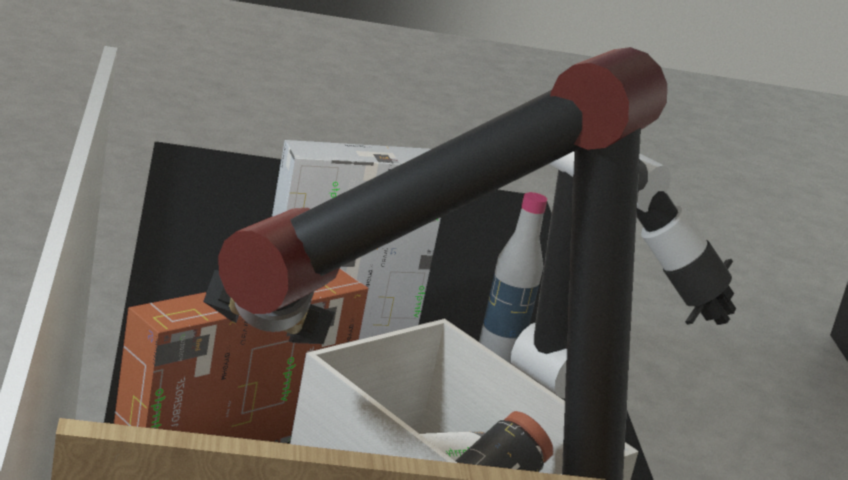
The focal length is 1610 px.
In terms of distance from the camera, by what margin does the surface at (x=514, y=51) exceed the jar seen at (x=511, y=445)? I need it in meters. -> 4.70
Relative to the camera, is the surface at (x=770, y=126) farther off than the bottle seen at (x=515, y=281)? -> yes
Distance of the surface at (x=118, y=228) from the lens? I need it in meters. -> 4.21
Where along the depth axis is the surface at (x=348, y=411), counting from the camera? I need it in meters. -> 1.66
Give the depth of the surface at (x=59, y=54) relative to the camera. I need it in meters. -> 5.32
